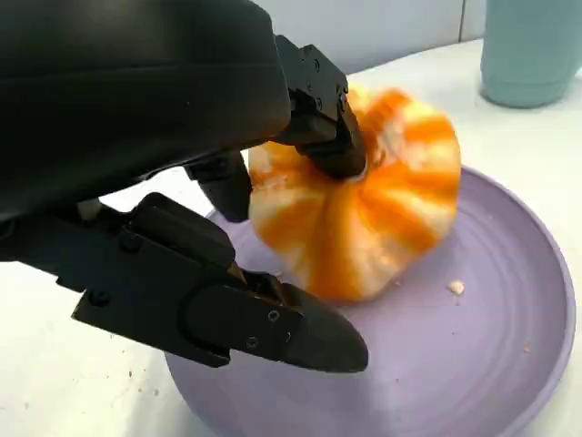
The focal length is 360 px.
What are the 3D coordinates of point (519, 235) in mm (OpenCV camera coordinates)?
(118, 8, 187)

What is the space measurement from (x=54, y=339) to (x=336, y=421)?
0.613 feet

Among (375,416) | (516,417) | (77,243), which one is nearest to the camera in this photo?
(77,243)

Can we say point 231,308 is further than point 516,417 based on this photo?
No

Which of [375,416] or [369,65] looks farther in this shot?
[369,65]

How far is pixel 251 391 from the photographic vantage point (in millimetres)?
167

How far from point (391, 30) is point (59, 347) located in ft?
1.441

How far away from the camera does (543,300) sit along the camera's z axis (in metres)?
0.161

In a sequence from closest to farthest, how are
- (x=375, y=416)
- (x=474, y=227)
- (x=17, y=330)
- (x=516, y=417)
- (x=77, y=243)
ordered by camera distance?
(x=77, y=243) < (x=516, y=417) < (x=375, y=416) < (x=474, y=227) < (x=17, y=330)

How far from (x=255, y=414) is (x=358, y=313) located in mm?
72

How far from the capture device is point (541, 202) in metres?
0.226

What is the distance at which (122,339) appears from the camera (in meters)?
0.217

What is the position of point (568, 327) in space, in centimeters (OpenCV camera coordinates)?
(10.8, 4.2, 14.0)

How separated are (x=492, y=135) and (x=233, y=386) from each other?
0.874 feet

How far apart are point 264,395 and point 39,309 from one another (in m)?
0.184

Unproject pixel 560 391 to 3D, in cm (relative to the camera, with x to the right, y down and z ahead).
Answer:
(11.2, 7.3, 15.0)

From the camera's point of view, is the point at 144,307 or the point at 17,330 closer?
the point at 144,307

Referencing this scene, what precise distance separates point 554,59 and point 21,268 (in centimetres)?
44.7

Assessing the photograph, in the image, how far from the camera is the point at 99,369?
204mm

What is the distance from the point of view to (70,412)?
0.616 feet

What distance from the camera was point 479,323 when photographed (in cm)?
17.1

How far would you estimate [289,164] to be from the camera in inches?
6.68

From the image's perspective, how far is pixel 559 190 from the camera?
230mm
